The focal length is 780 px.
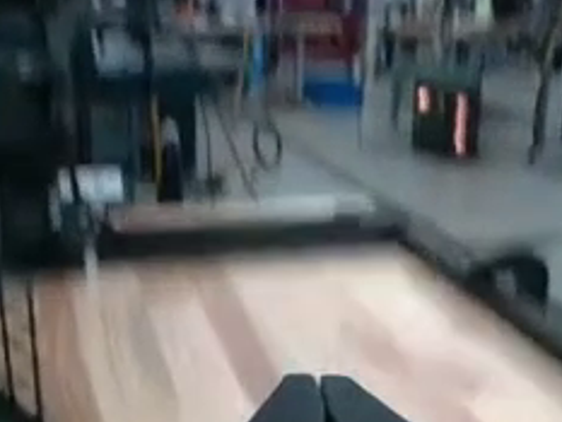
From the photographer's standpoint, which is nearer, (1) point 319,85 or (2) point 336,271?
(2) point 336,271

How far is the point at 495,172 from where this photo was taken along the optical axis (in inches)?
197.46

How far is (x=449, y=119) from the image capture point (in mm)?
4933

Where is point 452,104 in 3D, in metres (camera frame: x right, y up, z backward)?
(1.044, 0.643, -4.927)

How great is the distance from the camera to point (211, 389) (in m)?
0.506

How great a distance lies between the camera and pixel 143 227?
0.770 m

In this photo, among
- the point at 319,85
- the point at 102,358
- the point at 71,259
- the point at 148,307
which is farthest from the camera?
the point at 319,85

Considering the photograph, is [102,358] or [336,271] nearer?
[102,358]

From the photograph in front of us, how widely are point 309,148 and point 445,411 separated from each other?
467.0 centimetres

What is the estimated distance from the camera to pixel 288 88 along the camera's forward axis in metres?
4.777

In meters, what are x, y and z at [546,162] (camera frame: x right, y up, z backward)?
(1.692, 0.300, -5.129)

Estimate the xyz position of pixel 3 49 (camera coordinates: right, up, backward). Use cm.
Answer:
(-18.1, 10.5, -50.9)

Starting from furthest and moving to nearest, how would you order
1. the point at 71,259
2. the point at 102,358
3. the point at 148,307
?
the point at 71,259
the point at 148,307
the point at 102,358

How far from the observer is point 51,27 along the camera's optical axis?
0.506 metres

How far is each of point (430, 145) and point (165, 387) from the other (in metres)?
4.865

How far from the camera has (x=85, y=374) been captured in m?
0.518

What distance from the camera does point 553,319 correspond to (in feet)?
1.941

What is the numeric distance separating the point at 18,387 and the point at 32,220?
23.4 centimetres

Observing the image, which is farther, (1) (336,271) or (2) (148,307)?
(1) (336,271)

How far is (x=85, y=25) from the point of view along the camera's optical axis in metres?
0.533

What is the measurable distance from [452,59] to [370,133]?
66.8 cm

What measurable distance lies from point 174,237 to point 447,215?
3499 mm

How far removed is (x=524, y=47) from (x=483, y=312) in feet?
15.067
